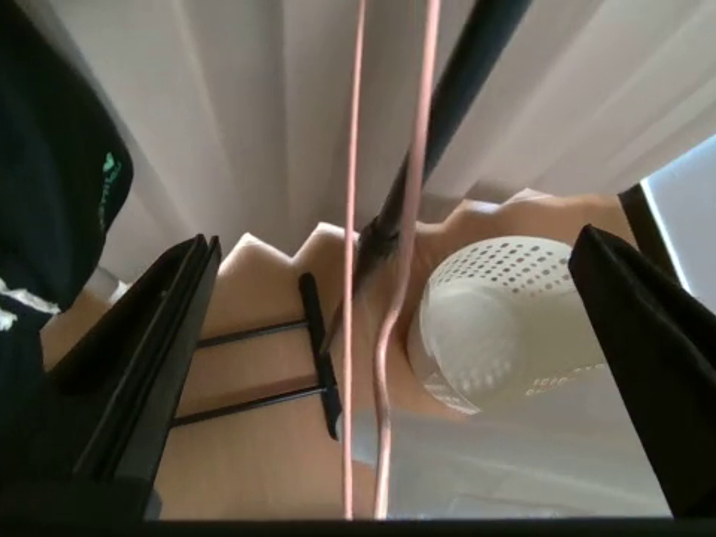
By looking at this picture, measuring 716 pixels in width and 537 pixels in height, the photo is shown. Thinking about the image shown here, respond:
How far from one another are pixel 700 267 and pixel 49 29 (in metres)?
1.431

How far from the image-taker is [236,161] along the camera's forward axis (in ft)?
2.823

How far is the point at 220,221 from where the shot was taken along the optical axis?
3.358 feet

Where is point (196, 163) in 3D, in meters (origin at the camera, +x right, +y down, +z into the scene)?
(-0.260, -0.169, 0.779)

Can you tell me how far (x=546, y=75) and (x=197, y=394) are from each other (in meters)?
0.963

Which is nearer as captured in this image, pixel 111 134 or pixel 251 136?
pixel 111 134

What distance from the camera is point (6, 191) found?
361mm

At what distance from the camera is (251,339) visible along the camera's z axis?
1.181 m

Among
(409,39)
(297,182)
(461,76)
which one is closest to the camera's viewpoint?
(461,76)

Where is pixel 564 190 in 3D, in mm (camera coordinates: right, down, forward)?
(573, -219, 1352)

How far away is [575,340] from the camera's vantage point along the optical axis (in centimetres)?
108.5

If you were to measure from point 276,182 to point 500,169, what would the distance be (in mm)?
516

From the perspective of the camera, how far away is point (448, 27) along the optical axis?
2.002 feet

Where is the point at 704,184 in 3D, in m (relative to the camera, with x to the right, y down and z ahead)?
(0.857, -0.209, 1.194)

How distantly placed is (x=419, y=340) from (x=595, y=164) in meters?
0.639

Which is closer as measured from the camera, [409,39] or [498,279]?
[409,39]

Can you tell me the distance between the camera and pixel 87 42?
1.537 feet

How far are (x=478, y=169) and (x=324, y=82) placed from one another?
49.4 cm

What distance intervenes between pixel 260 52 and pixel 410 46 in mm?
208

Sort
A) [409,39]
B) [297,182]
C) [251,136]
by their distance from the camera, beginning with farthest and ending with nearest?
1. [297,182]
2. [251,136]
3. [409,39]

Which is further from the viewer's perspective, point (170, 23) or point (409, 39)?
point (409, 39)

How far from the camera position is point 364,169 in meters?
0.976

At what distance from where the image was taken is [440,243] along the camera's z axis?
1.333 meters
